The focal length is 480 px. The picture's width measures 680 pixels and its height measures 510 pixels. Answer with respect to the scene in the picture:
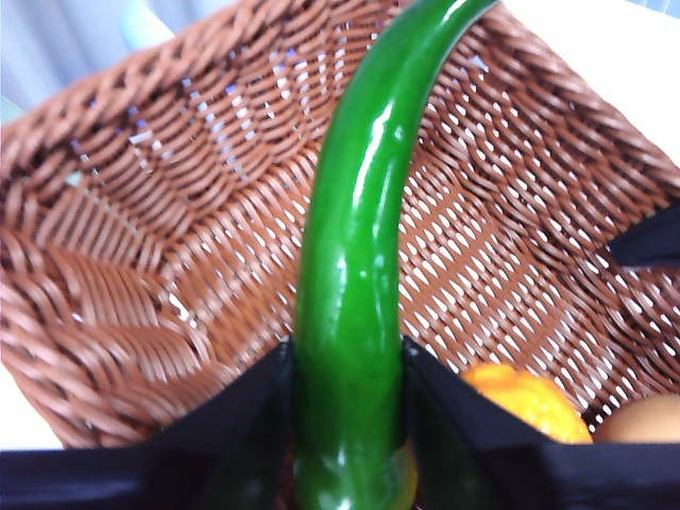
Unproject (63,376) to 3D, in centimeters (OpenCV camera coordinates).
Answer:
(-9.2, 3.9, 15.6)

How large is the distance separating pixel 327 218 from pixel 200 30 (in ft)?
0.391

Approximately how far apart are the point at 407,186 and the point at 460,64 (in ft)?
0.205

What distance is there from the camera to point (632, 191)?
0.675 feet

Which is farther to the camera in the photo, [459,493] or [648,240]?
[648,240]

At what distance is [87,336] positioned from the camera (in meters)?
0.180

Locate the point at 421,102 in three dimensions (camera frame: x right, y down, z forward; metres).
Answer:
(0.017, -0.036, 0.115)

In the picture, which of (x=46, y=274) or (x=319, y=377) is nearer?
(x=319, y=377)

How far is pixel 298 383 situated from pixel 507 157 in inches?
6.90

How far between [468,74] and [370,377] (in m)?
0.178

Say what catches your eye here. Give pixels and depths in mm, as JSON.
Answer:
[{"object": "green cucumber", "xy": [356, 267], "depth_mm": 99}]

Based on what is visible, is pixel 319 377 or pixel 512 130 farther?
pixel 512 130

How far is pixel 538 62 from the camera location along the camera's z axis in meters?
0.208

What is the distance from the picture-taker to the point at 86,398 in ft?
0.507

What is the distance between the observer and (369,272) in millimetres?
100

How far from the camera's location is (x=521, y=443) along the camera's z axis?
0.229 ft

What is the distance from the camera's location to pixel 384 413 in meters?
0.100

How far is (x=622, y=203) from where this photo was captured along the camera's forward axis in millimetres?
210
